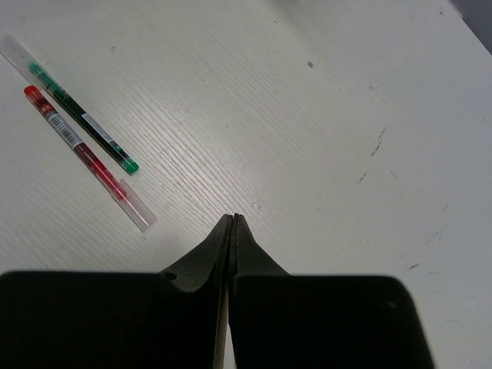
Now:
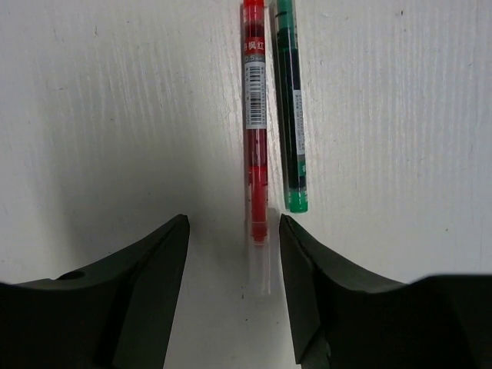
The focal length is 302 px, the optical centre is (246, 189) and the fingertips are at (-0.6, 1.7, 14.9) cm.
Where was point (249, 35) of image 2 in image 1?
[39, 105]
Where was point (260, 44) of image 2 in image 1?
[48, 106]
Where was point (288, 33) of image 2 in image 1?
[59, 91]
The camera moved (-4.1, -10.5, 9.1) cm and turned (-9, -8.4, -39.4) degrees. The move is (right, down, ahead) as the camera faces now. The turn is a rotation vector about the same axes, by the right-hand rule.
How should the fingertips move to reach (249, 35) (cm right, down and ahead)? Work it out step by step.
Match in image 1: (39, 105)
Lens distortion: small
Corrected for the turn = (39, 105) rotated by (9, 8.4, 39.4) degrees = (195, -41)
Parallax in y = -41 - 35 = -76 px
Pixels from centre = -41 - 189 = -230 px
Depth = (focal length · move down - pixels from centre · move ahead) / parallax = (302 · (-10.5) - (-230) · 9.1) / (-76) = (-3171 - (-2093)) / (-76) = -1078 / (-76) = 14.2 cm
Right of the camera = (x - centre x) · depth / focal length = (249 - 246) · 14.2 / 302 = 0.1 cm
Down from the camera = (y - centre y) · depth / focal length = (35 - 189) · 14.2 / 302 = -7.2 cm
Offset = (right, down, depth) - fingertips = (0.1, -7.2, 14.2) - (-0.6, 1.7, 14.9) = (0.7, -8.9, -0.7) cm
Between the fingers? no
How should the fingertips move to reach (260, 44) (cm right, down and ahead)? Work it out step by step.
Match in image 1: (48, 106)
Lens distortion: small
Corrected for the turn = (48, 106) rotated by (9, 8.4, 39.4) degrees = (201, -35)
Parallax in y = -35 - 44 = -79 px
Pixels from centre = -35 - 189 = -224 px
Depth = (focal length · move down - pixels from centre · move ahead) / parallax = (302 · (-10.5) - (-224) · 9.1) / (-79) = (-3171 - (-2038.4)) / (-79) = -1132.6 / (-79) = 14.3 cm
Right of the camera = (x - centre x) · depth / focal length = (260 - 246) · 14.3 / 302 = 0.7 cm
Down from the camera = (y - centre y) · depth / focal length = (44 - 189) · 14.3 / 302 = -6.9 cm
Offset = (right, down, depth) - fingertips = (0.7, -6.9, 14.3) - (-0.6, 1.7, 14.9) = (1.3, -8.6, -0.6) cm
Between the fingers? no
